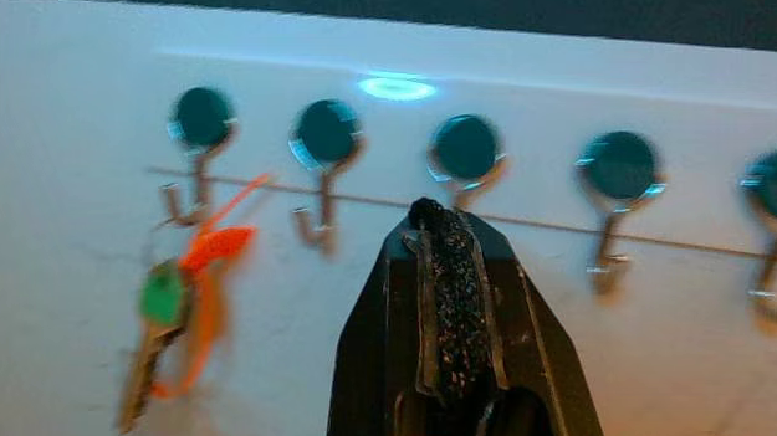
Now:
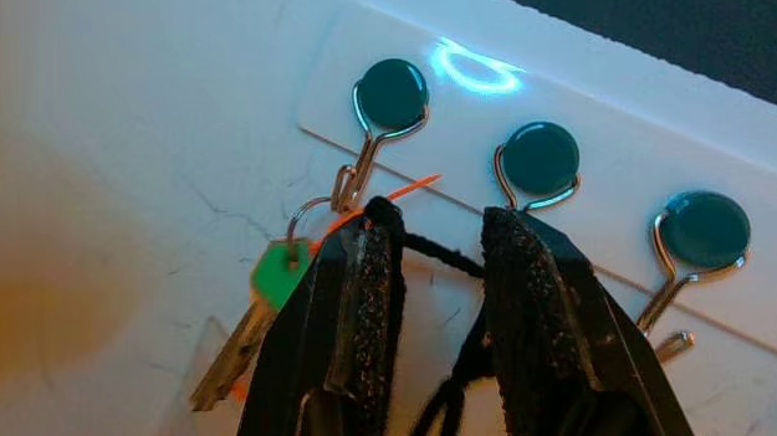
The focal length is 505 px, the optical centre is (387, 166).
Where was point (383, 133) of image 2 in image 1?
[205, 152]
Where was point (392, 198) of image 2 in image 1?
[235, 203]
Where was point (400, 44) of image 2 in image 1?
[203, 76]
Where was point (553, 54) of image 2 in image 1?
[320, 45]
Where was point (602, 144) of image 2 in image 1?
[376, 104]
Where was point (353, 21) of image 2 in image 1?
[163, 70]
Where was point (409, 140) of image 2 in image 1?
[227, 152]
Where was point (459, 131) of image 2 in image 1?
[266, 130]
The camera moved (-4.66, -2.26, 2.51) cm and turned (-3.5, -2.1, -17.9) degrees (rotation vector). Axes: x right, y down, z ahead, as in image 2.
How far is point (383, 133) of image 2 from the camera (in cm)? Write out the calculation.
In image 1: (205, 152)
Lens distortion: small
With the camera's turn undone = (205, 152) rotated by (3.5, 2.1, 17.9) degrees = (242, 70)
Shift in x = 242 − 383 = -141 px
Pixels from centre = 242 − 387 = -145 px
Depth = (focal length × move right − pixels from centre × move ahead) ÷ shift = (505 × (-4.66) − (-145) × 2.51) ÷ (-141) = (-2353.3 − (-363.95)) ÷ (-141) = -1989.35 ÷ (-141) = 14.1 cm
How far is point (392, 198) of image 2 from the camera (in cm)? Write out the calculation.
In image 1: (235, 203)
Lens distortion: small
With the camera's turn undone = (235, 203) rotated by (3.5, 2.1, 17.9) degrees = (255, 127)
Shift in x = 255 − 392 = -137 px
Pixels from centre = 255 − 387 = -132 px
Depth = (focal length × move right − pixels from centre × move ahead) ÷ shift = (505 × (-4.66) − (-132) × 2.51) ÷ (-137) = (-2353.3 − (-331.32)) ÷ (-137) = -2021.98 ÷ (-137) = 14.8 cm
